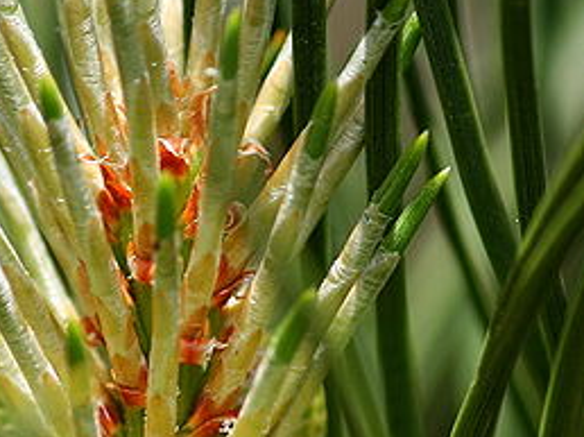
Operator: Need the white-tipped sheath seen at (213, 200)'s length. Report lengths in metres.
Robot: approx. 0.021 m
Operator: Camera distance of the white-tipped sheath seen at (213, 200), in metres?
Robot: approx. 0.148 m
